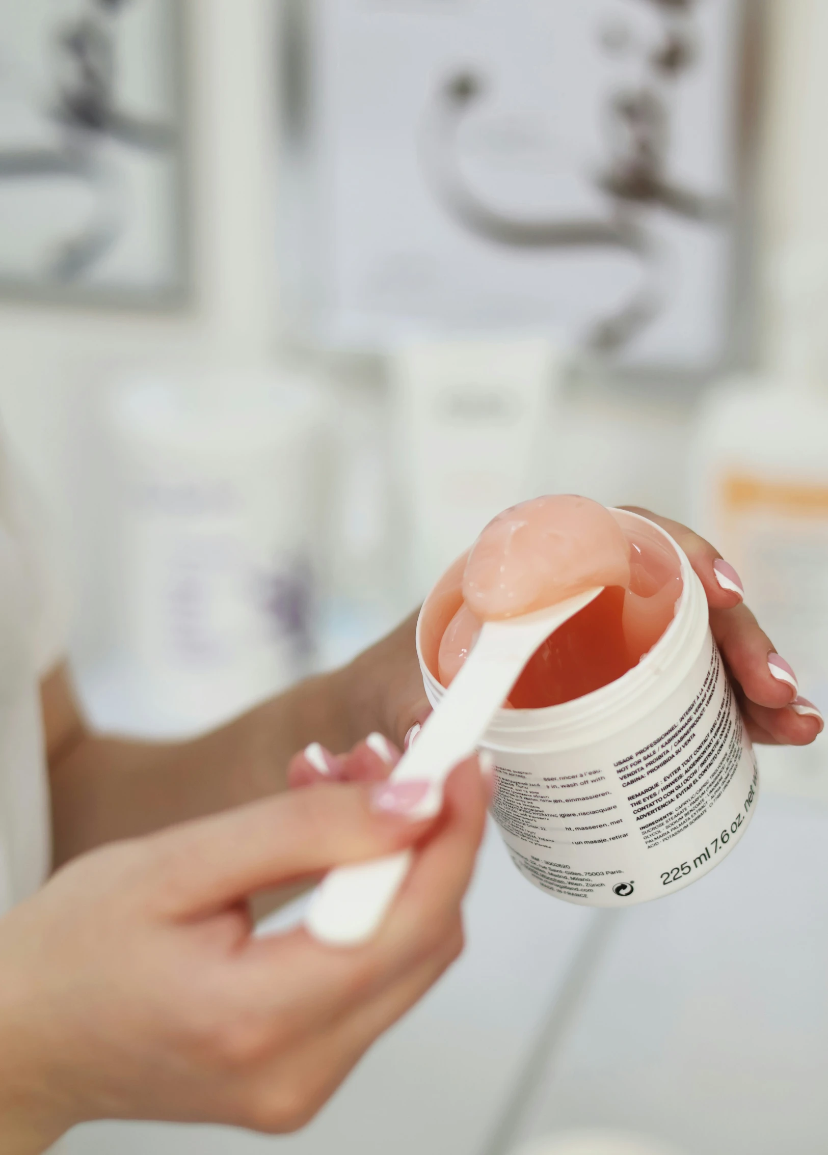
The breadth of the blurred white bottle at pixel <217, 536> is about 10.6cm.
The width of the white plastic jar at pixel <625, 770> is 8.1cm.
The white plastic jar at pixel <625, 770> and the white plastic spatula at pixel <434, 764> sit about 7.5cm from each other.
